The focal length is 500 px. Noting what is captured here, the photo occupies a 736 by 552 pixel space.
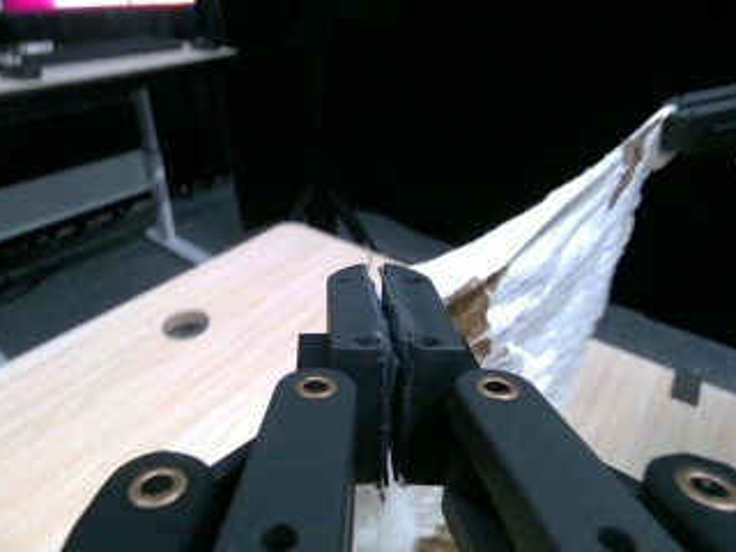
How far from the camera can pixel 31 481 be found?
35.6 centimetres

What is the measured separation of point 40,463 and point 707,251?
4.998 feet

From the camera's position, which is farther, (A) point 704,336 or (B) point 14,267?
(B) point 14,267

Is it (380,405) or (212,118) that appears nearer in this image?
(380,405)

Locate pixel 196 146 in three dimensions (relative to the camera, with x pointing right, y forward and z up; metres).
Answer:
(-0.814, 2.309, 0.616)

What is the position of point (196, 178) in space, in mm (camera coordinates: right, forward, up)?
(-838, 2378, 477)

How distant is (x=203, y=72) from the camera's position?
1.29 meters

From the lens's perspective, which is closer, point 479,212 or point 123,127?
point 479,212

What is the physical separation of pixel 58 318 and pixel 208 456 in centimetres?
145.9

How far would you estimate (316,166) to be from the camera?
167.0 cm

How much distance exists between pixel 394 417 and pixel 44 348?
51.7 cm

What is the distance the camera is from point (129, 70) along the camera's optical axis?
3.800ft

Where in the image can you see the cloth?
[555, 300]

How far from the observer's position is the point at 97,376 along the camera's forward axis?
45.0 cm

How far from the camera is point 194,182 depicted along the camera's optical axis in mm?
2383

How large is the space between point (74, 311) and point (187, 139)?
102.0 centimetres

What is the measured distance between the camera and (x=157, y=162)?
1792 mm

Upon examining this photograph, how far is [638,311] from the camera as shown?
60.75 inches
